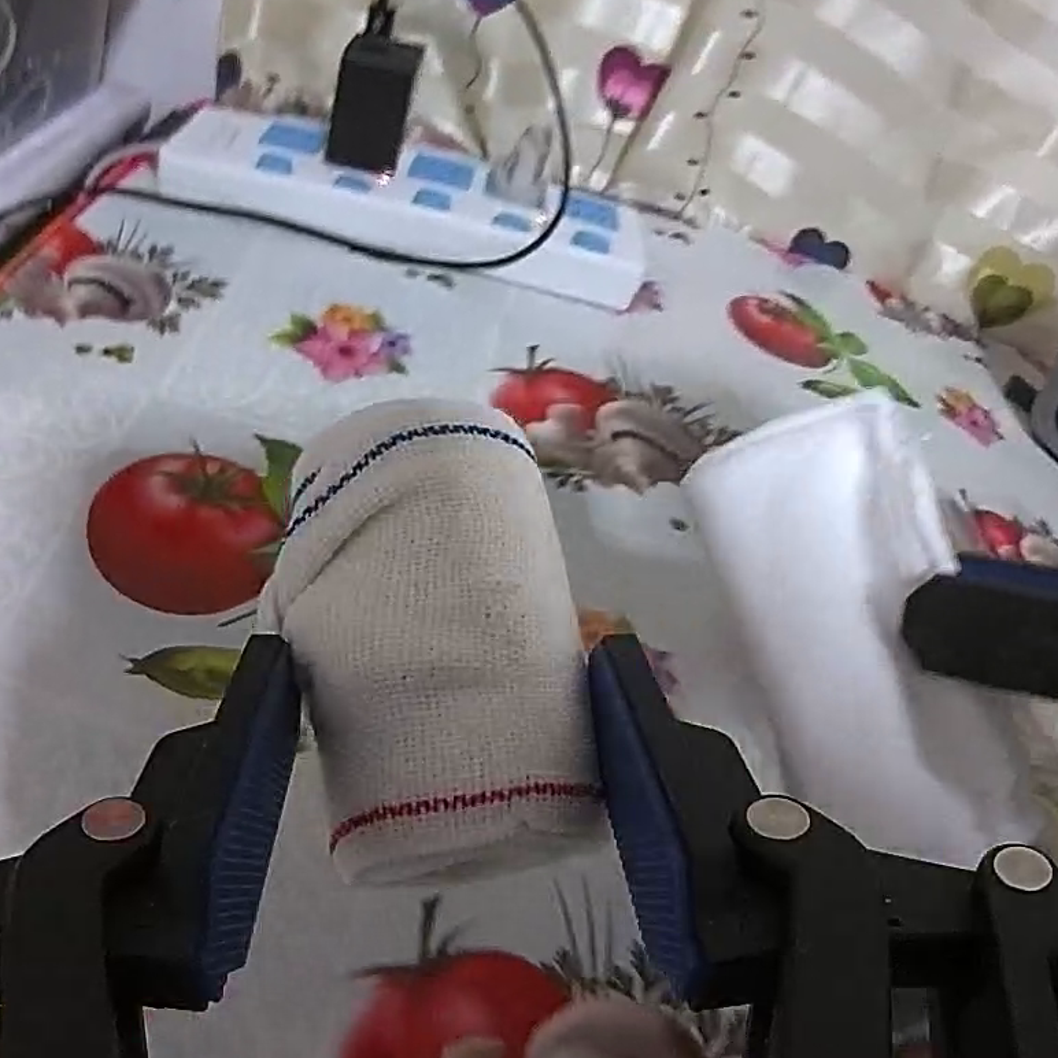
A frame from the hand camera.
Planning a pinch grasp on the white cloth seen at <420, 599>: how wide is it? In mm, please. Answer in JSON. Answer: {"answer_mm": 40}
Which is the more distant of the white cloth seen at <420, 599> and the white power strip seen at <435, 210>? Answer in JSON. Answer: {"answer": "white power strip"}
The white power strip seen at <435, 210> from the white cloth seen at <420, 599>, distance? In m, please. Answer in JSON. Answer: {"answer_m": 0.327}
